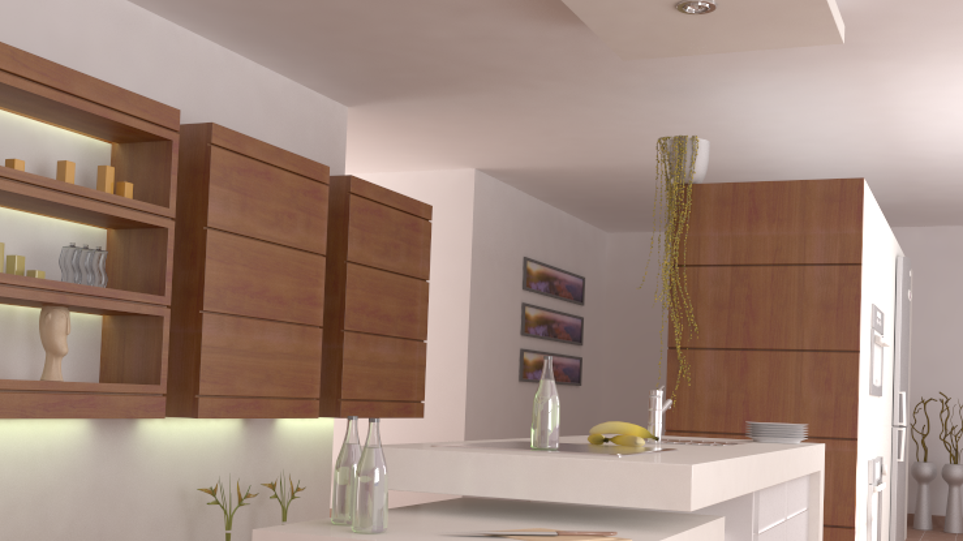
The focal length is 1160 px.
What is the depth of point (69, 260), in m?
4.173
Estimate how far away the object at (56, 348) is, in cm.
411.5
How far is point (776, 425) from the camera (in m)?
4.347
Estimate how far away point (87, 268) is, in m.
4.215
